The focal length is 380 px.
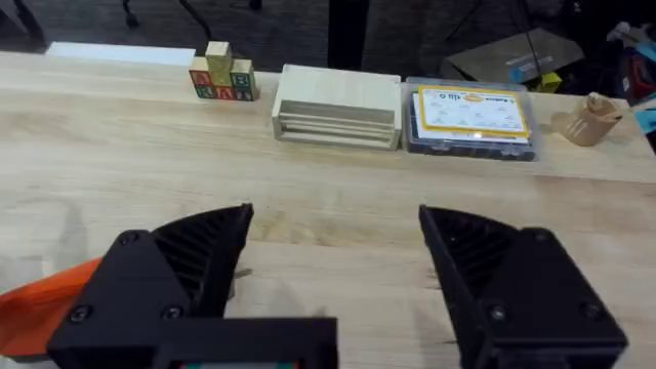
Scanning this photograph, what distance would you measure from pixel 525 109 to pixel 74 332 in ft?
2.067

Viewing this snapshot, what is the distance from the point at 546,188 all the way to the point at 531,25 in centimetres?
215.2

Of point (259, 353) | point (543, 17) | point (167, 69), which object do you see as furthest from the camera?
point (543, 17)

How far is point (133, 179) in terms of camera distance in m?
0.520

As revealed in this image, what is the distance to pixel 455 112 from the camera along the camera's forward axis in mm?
574

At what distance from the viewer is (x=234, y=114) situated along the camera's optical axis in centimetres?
59.5

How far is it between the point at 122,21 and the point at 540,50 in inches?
93.34

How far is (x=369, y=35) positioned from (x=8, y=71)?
1.874 meters

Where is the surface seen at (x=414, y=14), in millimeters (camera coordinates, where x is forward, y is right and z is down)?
(2334, 512, -1024)

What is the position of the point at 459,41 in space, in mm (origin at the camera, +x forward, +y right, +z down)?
(2210, 751, -812)

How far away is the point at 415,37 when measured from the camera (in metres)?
2.213

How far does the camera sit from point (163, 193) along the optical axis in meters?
0.511

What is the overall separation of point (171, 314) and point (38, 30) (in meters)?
1.837

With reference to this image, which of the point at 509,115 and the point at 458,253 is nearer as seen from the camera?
the point at 458,253

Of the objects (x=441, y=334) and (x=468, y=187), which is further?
(x=468, y=187)

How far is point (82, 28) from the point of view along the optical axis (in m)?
2.165

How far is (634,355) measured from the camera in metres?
0.427

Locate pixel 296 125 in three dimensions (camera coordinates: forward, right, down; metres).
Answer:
(0.555, -0.053, -0.079)

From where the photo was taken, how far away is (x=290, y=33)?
7.292ft

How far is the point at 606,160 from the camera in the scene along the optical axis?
23.06 inches

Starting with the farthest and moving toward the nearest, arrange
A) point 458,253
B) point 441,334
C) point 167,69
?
point 167,69, point 441,334, point 458,253

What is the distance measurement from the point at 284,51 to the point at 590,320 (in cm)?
219.4

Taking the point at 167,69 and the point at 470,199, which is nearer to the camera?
the point at 470,199
